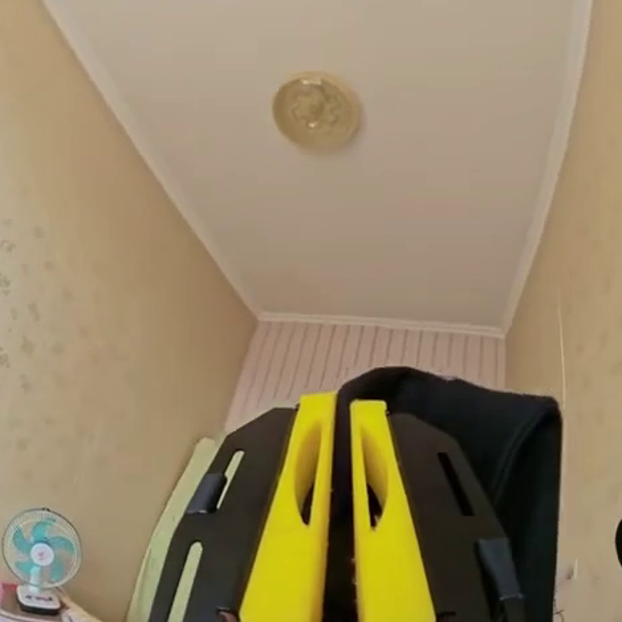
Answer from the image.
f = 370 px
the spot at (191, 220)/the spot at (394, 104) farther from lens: the spot at (191, 220)
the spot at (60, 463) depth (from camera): 1.7 meters
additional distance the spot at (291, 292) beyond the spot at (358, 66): 1.6 meters
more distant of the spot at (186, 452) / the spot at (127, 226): the spot at (186, 452)
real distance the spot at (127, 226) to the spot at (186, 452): 1.7 meters
